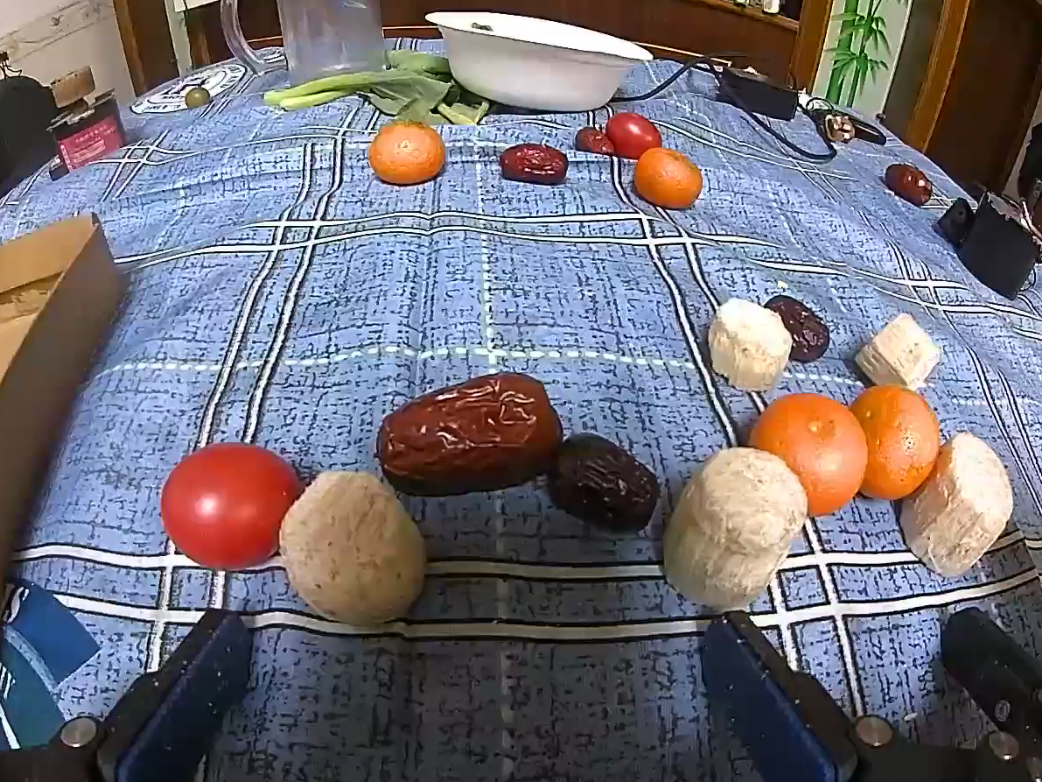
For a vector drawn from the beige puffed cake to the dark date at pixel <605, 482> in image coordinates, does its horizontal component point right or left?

Right.

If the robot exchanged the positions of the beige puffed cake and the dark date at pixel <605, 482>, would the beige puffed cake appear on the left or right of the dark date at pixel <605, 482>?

Right.

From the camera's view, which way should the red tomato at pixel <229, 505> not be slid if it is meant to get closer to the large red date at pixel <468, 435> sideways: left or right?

Left.

